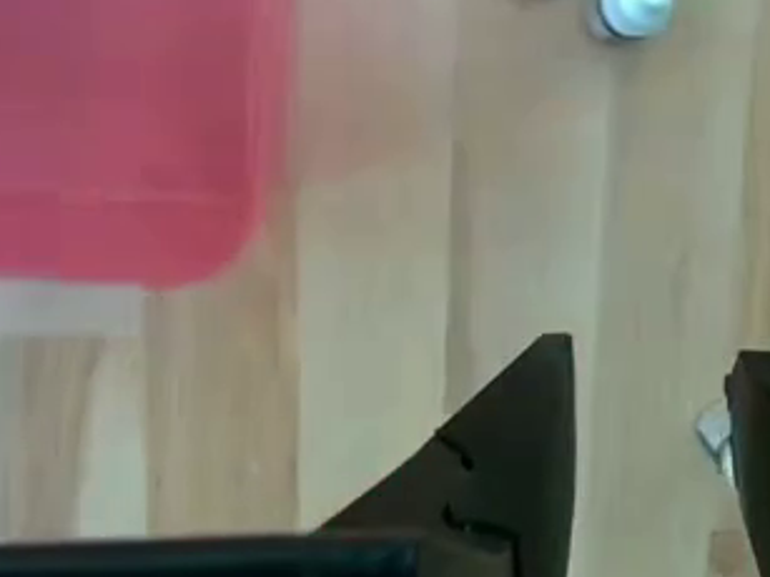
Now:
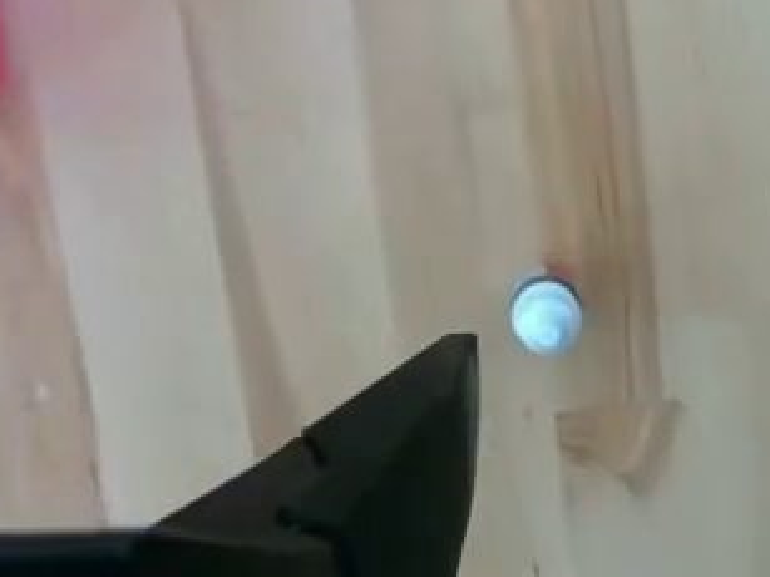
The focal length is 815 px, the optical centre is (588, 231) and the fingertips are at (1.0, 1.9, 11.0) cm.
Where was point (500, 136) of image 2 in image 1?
[713, 294]
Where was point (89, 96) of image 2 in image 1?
[352, 211]
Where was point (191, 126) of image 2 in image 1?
[444, 245]
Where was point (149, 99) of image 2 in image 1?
[409, 219]
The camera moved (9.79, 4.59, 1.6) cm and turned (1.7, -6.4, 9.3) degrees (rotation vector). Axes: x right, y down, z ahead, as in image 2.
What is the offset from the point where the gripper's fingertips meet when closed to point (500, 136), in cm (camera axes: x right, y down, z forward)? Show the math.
In image 1: (713, 294)
Lens distortion: small
Without the rotation = (713, 294) rotated by (-1.7, 6.4, -9.3) degrees = (819, 291)
Disparity in x = 819 - 500 = 319 px
Pixels from centre = 819 - 588 = 231 px
Depth = (focal length · move right - pixels from centre · move ahead) / disparity = (815 · 9.79 - 231 · 1.6) / 319 = (7978.85 - 369.6) / 319 = 7609.25 / 319 = 23.9 cm
Right of the camera = (x - centre x) · depth / focal length = (500 - 588) · 23.9 / 815 = -2.6 cm
Down from the camera = (y - centre y) · depth / focal length = (136 - 231) · 23.9 / 815 = -2.8 cm
From the fingertips = (right, down, depth) - fingertips = (-2.6, -2.8, 23.9) - (1.0, 1.9, 11.0) = (-3.6, -4.7, 12.9) cm
Between the fingers? no
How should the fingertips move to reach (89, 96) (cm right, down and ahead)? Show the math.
In image 1: (352, 211)
Lens distortion: small
Without the rotation = (352, 211) rotated by (-1.7, 6.4, -9.3) degrees = (449, 265)
Disparity in x = 449 - 89 = 360 px
Pixels from centre = 449 - 588 = -139 px
Depth = (focal length · move right - pixels from centre · move ahead) / disparity = (815 · 9.79 - (-139) · 1.6) / 360 = (7978.85 - (-222.4)) / 360 = 8201.25 / 360 = 22.8 cm
Right of the camera = (x - centre x) · depth / focal length = (89 - 588) · 22.8 / 815 = -14.0 cm
Down from the camera = (y - centre y) · depth / focal length = (96 - 231) · 22.8 / 815 = -3.8 cm
From the fingertips = (right, down, depth) - fingertips = (-14.0, -3.8, 22.8) - (1.0, 1.9, 11.0) = (-15.0, -5.7, 11.8) cm
Between the fingers? no
